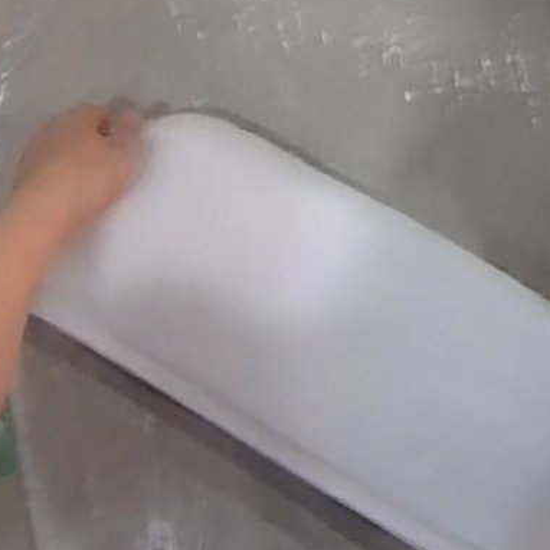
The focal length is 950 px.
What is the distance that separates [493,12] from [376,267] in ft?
0.984

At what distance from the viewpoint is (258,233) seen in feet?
2.457

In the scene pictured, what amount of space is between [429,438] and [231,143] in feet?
0.907

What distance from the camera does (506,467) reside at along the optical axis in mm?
691

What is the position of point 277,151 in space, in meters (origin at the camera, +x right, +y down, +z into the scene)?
(0.002, -0.098, 0.761)

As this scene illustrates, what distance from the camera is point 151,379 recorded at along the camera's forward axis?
0.731 meters

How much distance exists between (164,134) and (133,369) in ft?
0.609

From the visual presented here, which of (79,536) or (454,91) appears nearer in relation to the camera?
(79,536)

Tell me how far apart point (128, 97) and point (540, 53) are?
0.372 metres

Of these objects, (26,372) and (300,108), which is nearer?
(26,372)

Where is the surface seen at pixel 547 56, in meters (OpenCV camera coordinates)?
(0.248, -0.198, 0.866)

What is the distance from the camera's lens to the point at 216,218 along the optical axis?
0.749 meters

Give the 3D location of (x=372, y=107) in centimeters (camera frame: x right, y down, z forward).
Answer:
(8.6, -14.9, 84.6)

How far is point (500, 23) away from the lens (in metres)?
0.873

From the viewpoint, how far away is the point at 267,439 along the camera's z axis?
720mm

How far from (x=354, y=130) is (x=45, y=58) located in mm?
279

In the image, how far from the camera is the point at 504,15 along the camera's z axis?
87.5cm

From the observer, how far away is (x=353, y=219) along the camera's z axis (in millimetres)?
746

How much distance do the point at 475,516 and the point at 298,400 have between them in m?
0.155

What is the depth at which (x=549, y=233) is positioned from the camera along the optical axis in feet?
2.683
